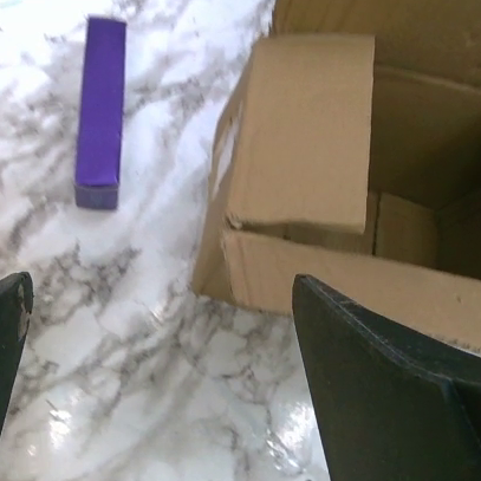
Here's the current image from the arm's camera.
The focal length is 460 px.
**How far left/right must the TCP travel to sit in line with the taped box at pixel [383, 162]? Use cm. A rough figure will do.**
19 cm to the right, approximately.

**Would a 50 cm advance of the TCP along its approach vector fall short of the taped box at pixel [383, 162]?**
No

